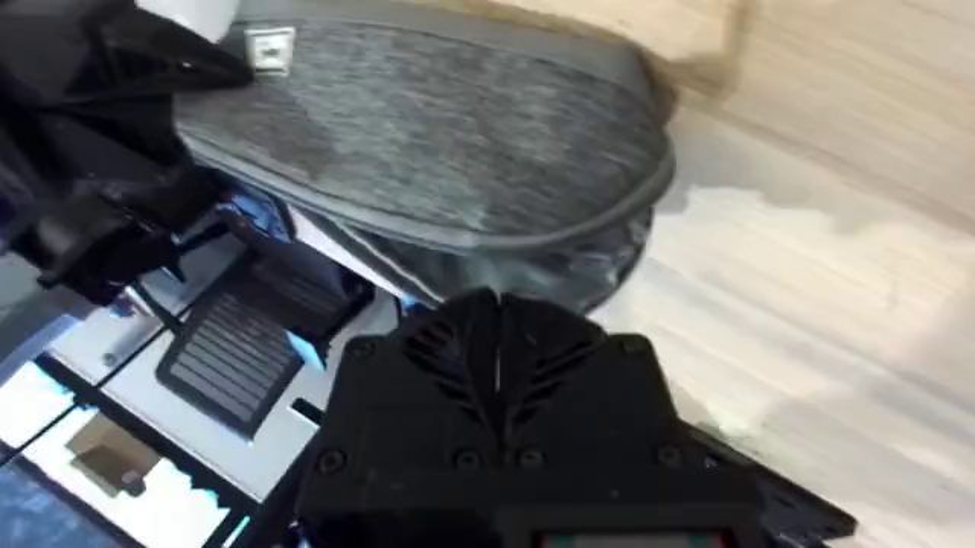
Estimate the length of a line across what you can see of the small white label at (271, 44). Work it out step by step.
True span ≈ 2.0 cm
Opposite edges: (271, 29), (271, 73)
Apparent span = 73 - 29 = 44 px
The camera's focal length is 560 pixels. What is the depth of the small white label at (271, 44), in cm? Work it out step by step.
Depth = focal length * true span / apparent span = 560 * 2.0 / 44 = 25.5 cm
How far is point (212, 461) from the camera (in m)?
2.291
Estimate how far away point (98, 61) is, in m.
0.235
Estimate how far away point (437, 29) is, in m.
0.216
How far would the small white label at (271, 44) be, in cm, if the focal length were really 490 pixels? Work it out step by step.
Depth = focal length * true span / apparent span = 490 * 2.0 / 44 = 22.3 cm
